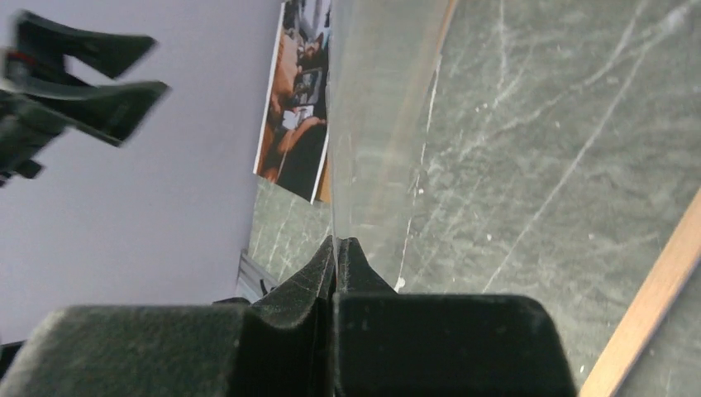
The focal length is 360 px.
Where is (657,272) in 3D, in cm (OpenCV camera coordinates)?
(22.8, 5.7, 26.9)

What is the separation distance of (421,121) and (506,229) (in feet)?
0.602

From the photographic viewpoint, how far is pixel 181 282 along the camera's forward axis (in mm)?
828

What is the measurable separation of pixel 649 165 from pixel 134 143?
32.01 inches

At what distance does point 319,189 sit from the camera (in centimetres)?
64.7

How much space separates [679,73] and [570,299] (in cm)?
20.2

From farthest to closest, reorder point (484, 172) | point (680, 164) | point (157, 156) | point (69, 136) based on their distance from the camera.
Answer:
1. point (157, 156)
2. point (69, 136)
3. point (484, 172)
4. point (680, 164)

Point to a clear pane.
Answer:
(372,124)

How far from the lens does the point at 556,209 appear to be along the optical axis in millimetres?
336

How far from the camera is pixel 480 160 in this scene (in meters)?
0.403

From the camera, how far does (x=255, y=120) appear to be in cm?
85.4

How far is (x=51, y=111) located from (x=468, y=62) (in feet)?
1.425

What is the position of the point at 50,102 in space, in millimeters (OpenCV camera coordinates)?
(-286, -88, 330)

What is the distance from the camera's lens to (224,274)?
0.890 metres

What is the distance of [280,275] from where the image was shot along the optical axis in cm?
75.2

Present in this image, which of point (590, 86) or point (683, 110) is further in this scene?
point (590, 86)

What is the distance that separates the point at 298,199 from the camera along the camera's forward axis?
71.3 cm

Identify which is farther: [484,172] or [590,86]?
[484,172]
